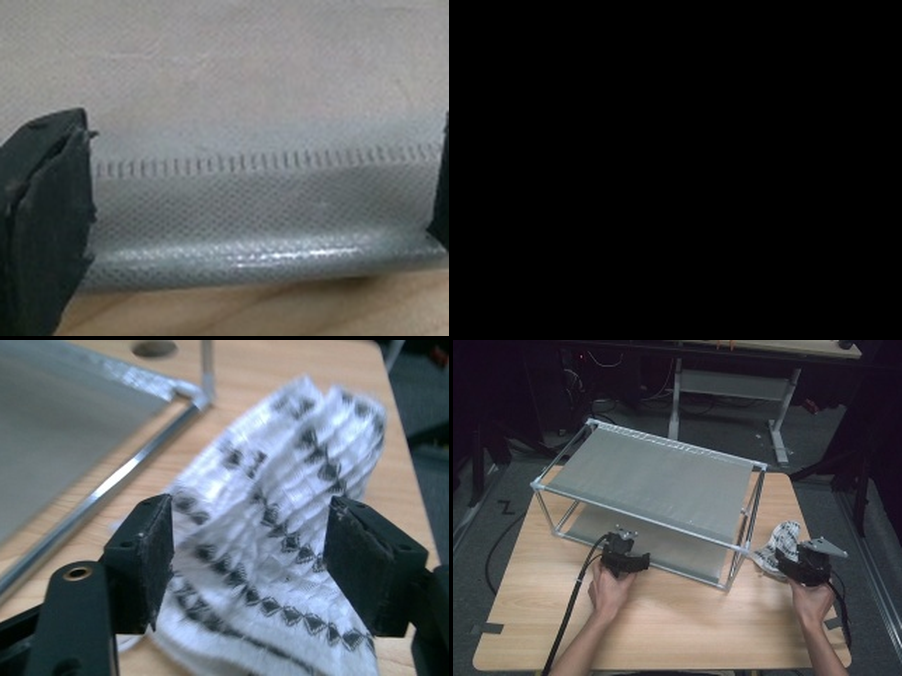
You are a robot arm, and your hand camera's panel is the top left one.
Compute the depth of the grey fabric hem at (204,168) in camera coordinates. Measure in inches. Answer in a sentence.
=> Measured from the camera, the grey fabric hem at (204,168) is 4.1 inches away.
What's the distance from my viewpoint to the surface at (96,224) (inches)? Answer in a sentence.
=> The photo places the surface at (96,224) at a depth of 3.9 inches.
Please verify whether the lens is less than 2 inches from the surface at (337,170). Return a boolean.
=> false
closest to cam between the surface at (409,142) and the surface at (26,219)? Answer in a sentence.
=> Of the surface at (409,142) and the surface at (26,219), nearest the camera position is the surface at (26,219).
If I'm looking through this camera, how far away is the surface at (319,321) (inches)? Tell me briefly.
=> The scene depth at the surface at (319,321) is 4.3 inches.
